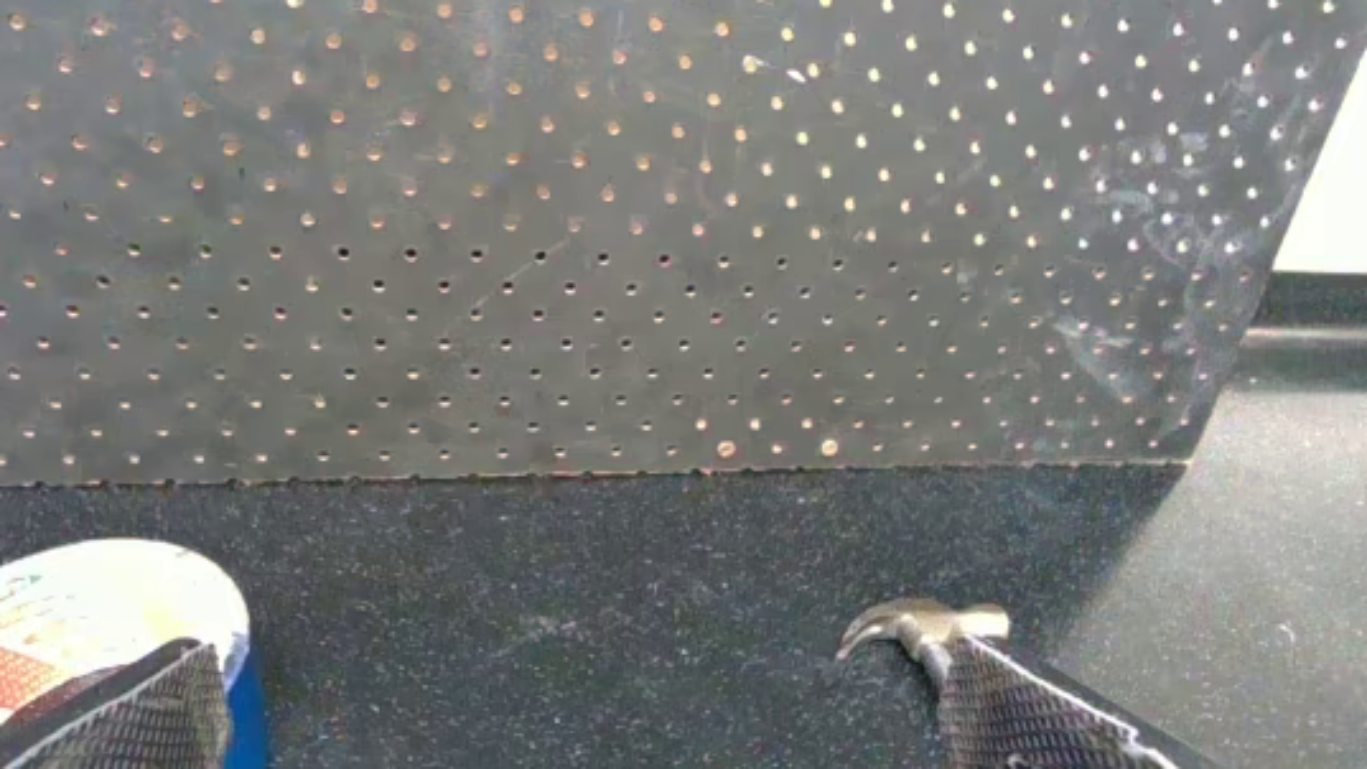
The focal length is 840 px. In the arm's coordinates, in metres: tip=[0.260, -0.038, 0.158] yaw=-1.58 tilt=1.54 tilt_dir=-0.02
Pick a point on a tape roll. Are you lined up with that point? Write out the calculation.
Tape roll: at (31, 655)
Where the gripper would land, going straight down: below the image
Offset right in the image ≈ -0.161 m
Offset up in the image ≈ 0.105 m
Image right, in the arm's axes = (cos(yaw), sin(yaw)) = (cos(-1.58), sin(-1.58)) = (-0.009, -1.000)
Image up, in the arm's axes = (-sin(yaw), cos(yaw)) = (1.000, -0.009)
Move = offset right * image right + offset up * image up = -0.161 * (-0.009, -1.000) + 0.105 * (1.000, -0.009) = (0.106, 0.160) m
Goal = tip + move = (0.260, -0.038) + (0.106, 0.160) = (0.366, 0.122) m
Distance to move = sqrt(0.106^2 + 0.160^2) = 0.192 m
Lined up (within 0.02 m)? 0.192 >= 0.02, so no
